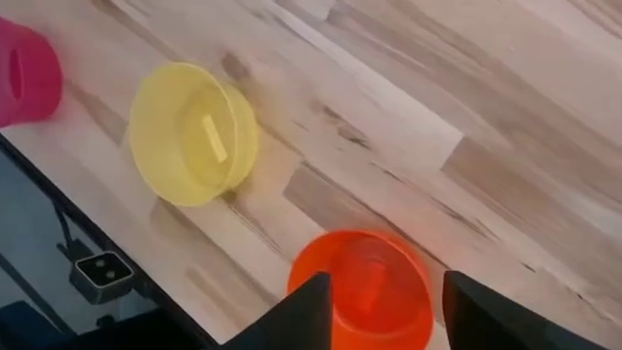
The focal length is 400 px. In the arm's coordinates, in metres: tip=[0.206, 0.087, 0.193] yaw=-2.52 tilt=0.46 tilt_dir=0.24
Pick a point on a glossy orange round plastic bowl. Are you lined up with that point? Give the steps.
Glossy orange round plastic bowl: pixel (381, 298)
Going straight down, the gripper lands at: (488, 196)
Error right in the image ≈ -0.081 m
Error up in the image ≈ -0.092 m
Image right, in the arm's axes = (cos(yaw), sin(yaw)) = (cos(-2.52), sin(-2.52)) = (-0.813, -0.582)
Image up, in the arm's axes = (-sin(yaw), cos(yaw)) = (0.582, -0.813)
Move = error right × image right + error up × image up = -0.081 × (-0.813, -0.582) + (-0.092) × (0.582, -0.813) = (0.012, 0.122) m
Target = tip + move = (0.206, 0.087) + (0.012, 0.122) = (0.218, 0.209) m
Distance to move = √(0.012² + 0.122²) = 0.123 m
Lined up (within 0.02 m)? 0.123 ≥ 0.02, so no
